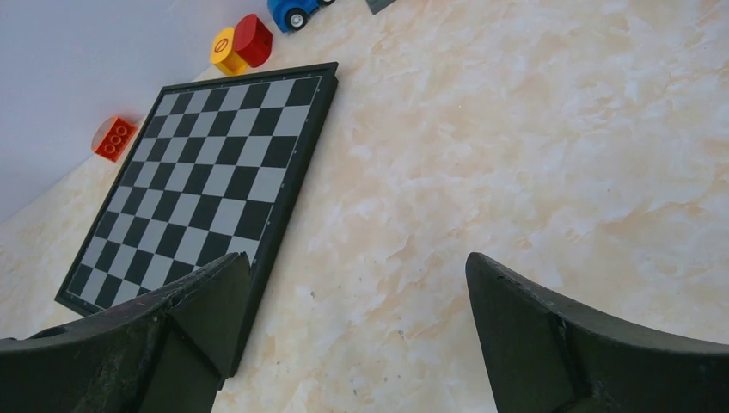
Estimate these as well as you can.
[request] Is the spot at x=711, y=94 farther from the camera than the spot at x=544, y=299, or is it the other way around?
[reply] the spot at x=711, y=94
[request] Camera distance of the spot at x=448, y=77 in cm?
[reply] 33.1 centimeters
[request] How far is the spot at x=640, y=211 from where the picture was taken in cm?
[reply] 22.2 centimeters
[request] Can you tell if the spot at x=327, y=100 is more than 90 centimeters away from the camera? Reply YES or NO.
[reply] NO
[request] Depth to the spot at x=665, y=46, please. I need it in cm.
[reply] 25.3 centimeters
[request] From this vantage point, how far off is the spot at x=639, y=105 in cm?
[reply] 24.6 centimeters
